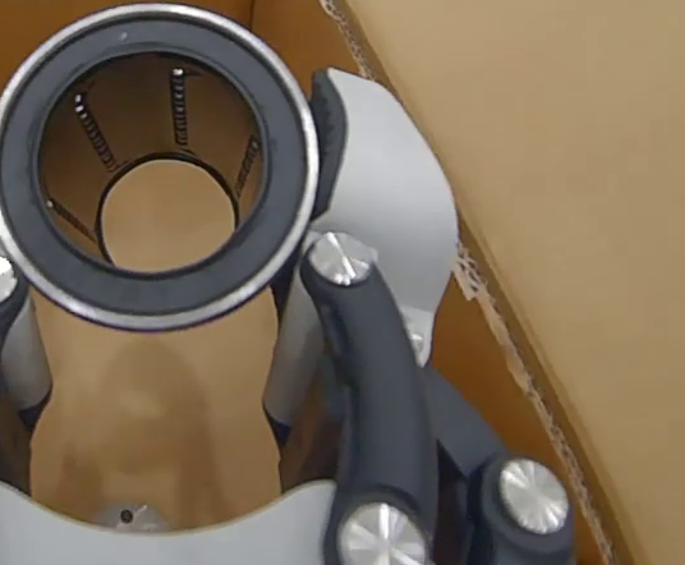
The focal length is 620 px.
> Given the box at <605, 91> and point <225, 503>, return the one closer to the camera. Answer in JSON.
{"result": "box at <605, 91>"}
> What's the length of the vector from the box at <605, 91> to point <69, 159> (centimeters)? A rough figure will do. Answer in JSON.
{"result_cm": 19}
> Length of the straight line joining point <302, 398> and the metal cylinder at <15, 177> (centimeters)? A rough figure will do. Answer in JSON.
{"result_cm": 5}
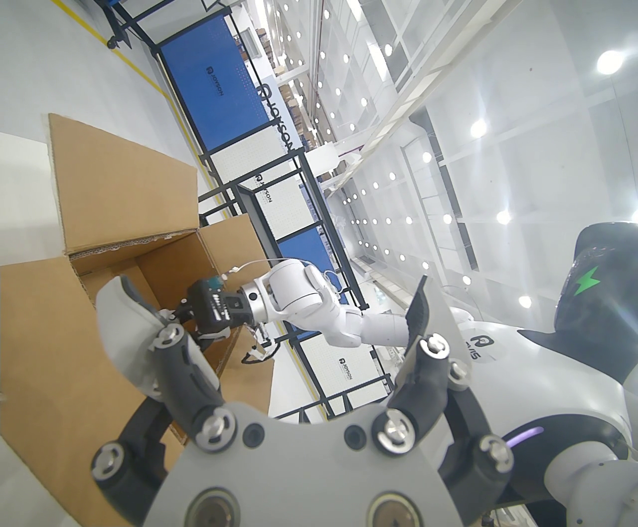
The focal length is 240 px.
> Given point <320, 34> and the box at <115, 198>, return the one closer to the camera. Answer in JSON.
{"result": "box at <115, 198>"}
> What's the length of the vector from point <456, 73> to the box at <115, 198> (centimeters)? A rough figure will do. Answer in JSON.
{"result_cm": 586}
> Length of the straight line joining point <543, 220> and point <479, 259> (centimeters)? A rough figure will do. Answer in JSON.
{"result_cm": 139}
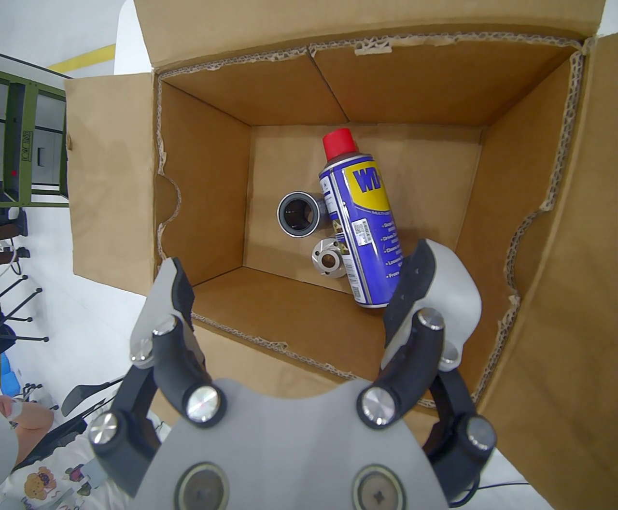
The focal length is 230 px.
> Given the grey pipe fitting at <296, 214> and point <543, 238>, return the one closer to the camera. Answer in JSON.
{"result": "point <543, 238>"}
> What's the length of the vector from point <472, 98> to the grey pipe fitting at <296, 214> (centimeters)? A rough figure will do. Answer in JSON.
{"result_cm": 20}
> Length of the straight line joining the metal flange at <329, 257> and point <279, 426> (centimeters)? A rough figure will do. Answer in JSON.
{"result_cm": 27}
